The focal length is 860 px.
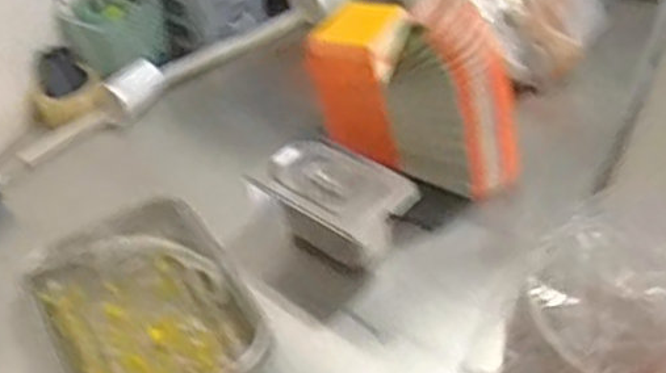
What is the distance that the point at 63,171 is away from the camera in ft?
4.044

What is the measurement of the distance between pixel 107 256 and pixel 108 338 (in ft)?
0.371

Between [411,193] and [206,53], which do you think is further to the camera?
[206,53]

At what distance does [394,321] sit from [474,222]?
0.537 feet

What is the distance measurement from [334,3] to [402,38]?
418 mm

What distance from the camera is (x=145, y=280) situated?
104.7cm

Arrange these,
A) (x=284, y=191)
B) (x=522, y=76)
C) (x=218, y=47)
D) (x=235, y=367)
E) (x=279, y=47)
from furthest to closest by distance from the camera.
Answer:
(x=279, y=47)
(x=218, y=47)
(x=522, y=76)
(x=284, y=191)
(x=235, y=367)

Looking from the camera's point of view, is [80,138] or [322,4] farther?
[322,4]

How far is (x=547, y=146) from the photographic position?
135.1 centimetres

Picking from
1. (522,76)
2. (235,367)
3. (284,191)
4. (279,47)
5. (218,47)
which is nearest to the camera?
(235,367)

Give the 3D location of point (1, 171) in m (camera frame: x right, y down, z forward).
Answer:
(-0.459, -0.021, 1.188)

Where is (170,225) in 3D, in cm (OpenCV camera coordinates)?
(-19.7, 4.7, 103.9)

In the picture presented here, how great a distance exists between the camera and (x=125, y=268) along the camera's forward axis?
3.480 ft

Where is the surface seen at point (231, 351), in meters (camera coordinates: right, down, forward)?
(-0.115, 0.187, 0.979)

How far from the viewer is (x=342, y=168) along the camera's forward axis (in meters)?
1.015

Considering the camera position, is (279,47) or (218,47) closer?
(218,47)

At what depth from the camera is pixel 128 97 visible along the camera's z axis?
4.098ft

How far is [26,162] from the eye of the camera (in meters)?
1.205

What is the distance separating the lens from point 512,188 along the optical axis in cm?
110.7

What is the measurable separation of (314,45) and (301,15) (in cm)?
37.2

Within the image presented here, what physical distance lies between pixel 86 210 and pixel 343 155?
417mm

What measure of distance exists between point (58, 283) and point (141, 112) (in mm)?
328

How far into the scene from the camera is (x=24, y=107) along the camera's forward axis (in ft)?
4.112
